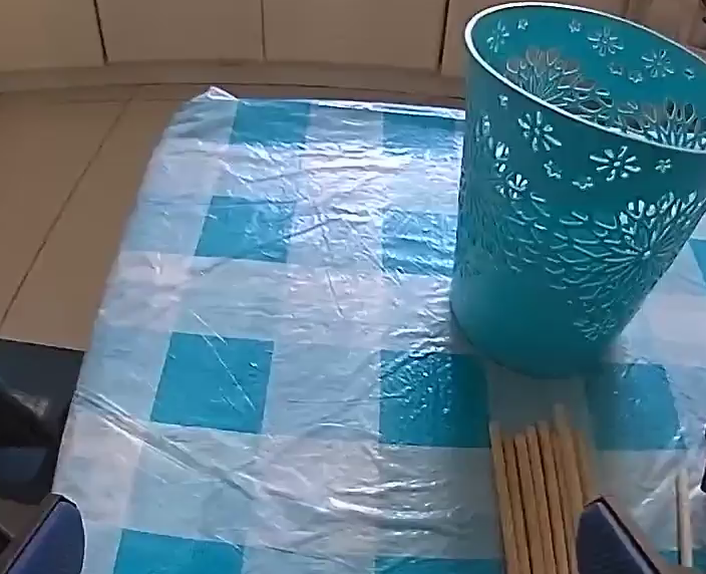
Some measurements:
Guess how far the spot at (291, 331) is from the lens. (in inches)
13.0 in, roughly.
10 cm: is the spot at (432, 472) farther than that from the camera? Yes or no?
yes
